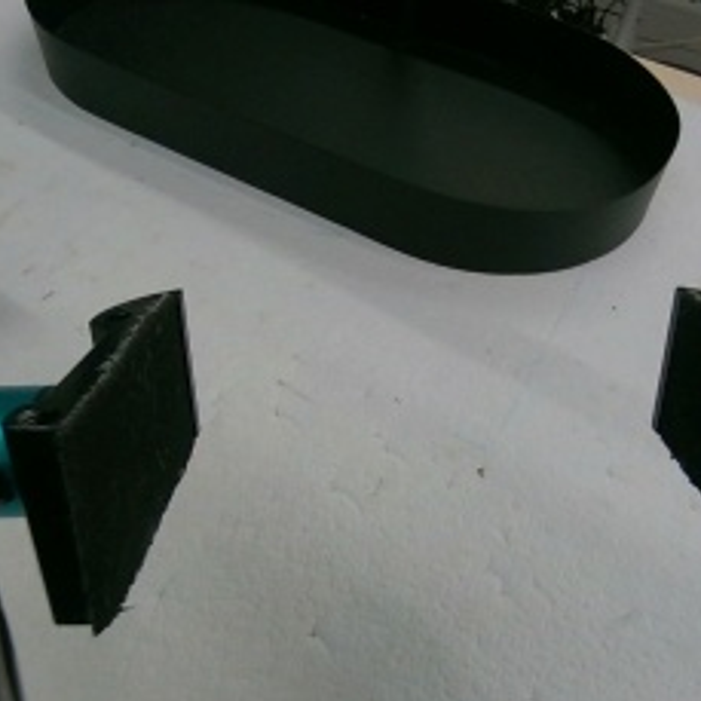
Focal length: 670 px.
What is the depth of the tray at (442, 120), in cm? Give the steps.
Actual span ≈ 21.4 cm
Opposite edges: (145, 136), (678, 136)
Span in the image = 678 - 145 = 533 px
Depth = focal length × actual span / span in the image = 670 × 21.4 / 533 = 26.9 cm
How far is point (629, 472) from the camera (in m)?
0.188
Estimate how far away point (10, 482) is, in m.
0.078
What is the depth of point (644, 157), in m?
0.280
